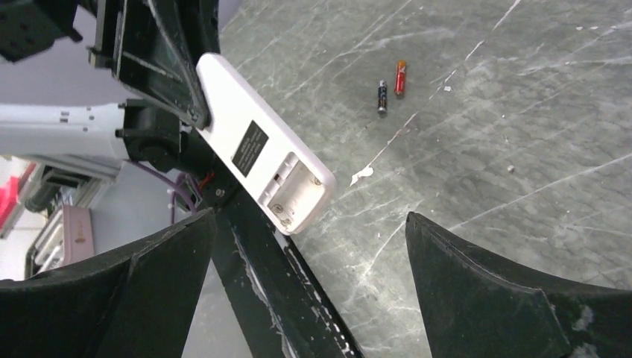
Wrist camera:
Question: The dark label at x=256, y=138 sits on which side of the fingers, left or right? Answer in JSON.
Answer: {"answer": "left"}

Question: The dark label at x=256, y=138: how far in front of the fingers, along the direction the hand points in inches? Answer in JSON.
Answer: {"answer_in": 3}

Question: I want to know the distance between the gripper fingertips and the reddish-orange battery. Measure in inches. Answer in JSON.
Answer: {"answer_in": 11}

